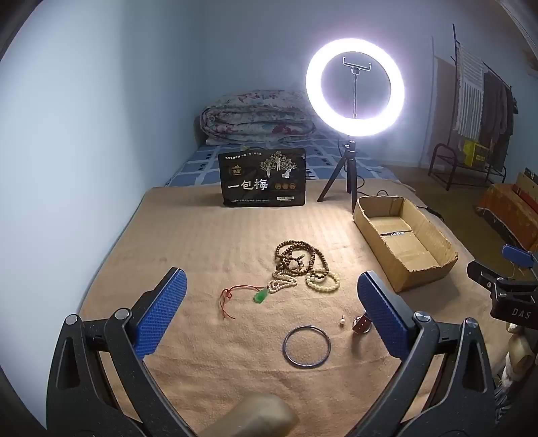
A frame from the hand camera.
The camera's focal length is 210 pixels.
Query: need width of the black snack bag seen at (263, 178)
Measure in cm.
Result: 16.1 cm
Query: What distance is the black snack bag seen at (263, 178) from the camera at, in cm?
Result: 56.8 cm
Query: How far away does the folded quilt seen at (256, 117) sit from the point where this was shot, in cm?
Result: 114.7 cm
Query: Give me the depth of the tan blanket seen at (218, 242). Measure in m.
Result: 0.460 m
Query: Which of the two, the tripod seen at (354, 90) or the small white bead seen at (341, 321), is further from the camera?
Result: the tripod
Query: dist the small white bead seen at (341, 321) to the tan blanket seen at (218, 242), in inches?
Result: 12.2 in
